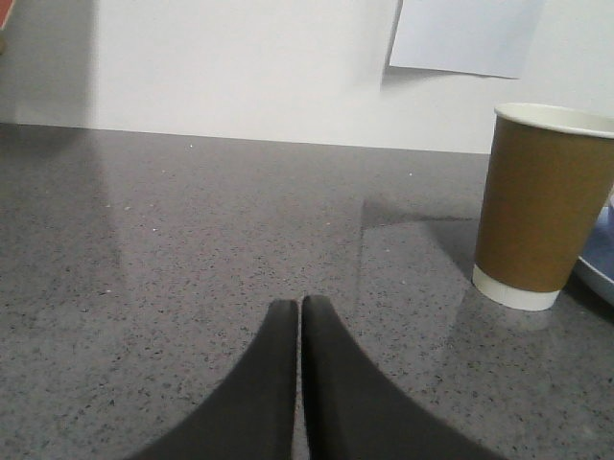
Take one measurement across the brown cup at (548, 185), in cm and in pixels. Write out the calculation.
Physical size ~ 14.5 cm
Endpoints: (531, 309), (559, 107)
Apparent size = sqrt((559 - 531)**2 + (309 - 107)**2) = 204 px
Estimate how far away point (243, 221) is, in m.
0.397
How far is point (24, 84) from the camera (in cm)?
63.9
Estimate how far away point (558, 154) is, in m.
0.282
